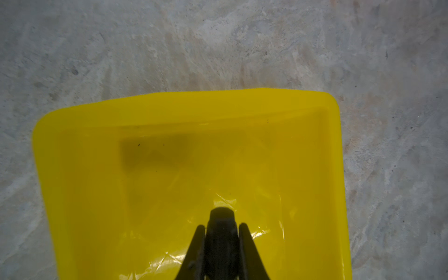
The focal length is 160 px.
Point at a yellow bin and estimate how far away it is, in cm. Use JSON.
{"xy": [140, 161], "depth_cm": 14.7}
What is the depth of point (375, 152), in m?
0.224
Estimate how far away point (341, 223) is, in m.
0.113
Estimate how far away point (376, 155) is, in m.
0.224
